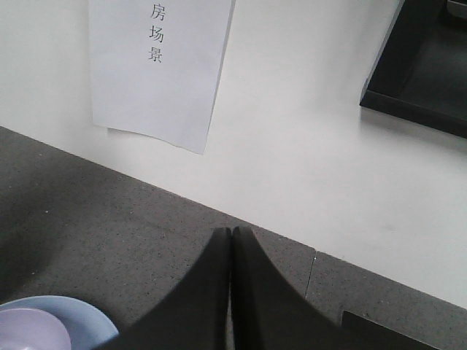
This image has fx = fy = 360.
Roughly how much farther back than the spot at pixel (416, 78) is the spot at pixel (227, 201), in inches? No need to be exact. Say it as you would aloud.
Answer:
ten inches
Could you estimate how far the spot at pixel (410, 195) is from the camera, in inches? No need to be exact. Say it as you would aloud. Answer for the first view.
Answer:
twenty-one inches
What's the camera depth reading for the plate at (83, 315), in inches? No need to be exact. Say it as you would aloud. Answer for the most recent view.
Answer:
eighteen inches
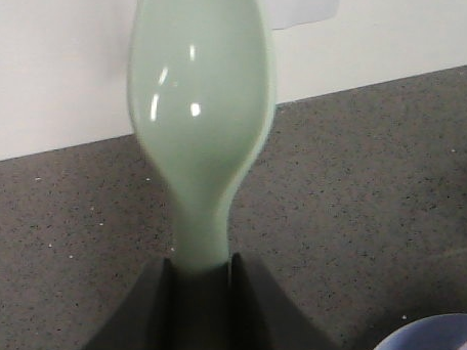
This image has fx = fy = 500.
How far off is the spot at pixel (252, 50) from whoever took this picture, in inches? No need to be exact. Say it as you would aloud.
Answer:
four inches
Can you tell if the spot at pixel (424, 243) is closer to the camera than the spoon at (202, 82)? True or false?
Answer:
false
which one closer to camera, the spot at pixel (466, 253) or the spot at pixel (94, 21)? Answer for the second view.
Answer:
the spot at pixel (94, 21)
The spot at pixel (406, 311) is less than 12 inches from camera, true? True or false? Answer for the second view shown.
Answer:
false
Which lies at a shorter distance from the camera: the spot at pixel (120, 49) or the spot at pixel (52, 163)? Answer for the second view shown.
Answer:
the spot at pixel (120, 49)
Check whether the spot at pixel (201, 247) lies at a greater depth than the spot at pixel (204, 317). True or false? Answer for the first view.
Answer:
true
